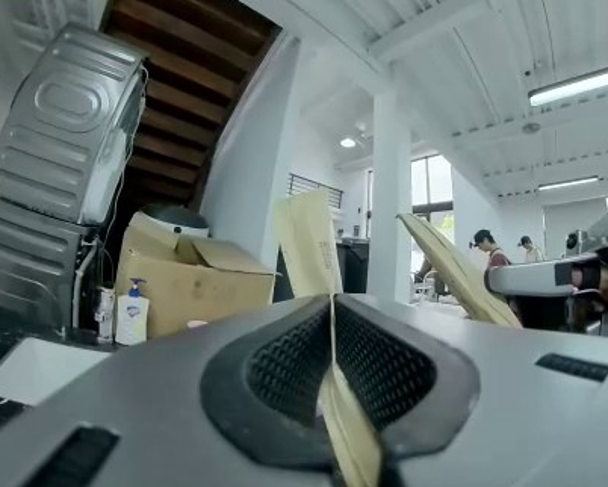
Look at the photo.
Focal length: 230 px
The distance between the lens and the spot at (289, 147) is 1.22 meters.
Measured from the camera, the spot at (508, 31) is 0.87 meters away.
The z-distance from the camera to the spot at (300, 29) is 1.12 meters.
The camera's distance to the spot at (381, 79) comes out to 1.48 meters.
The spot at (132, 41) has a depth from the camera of 1.07 meters.
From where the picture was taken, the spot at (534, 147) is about 2.35 meters away.
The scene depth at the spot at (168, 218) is 1.47 meters.
